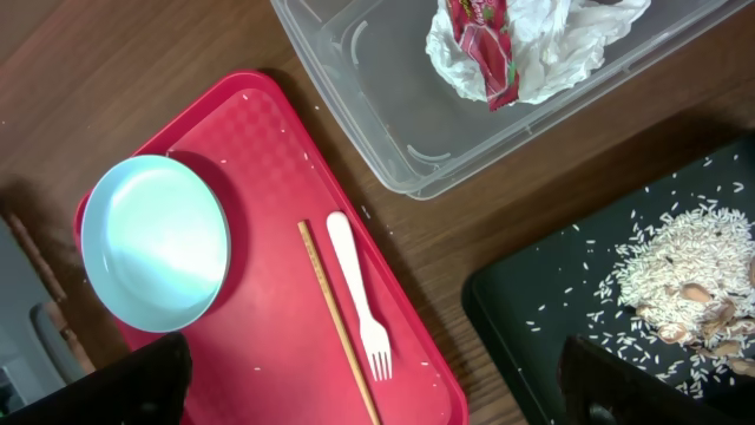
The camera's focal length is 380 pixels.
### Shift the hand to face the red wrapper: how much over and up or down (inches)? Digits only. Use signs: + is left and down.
[-3.3, -2.8]

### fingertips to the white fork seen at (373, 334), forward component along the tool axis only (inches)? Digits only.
8.1

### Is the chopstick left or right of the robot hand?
left

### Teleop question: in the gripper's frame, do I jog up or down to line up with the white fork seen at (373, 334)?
down

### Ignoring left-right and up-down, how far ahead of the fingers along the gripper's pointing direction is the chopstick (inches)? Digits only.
10.3

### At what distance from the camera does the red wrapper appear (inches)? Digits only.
11.5

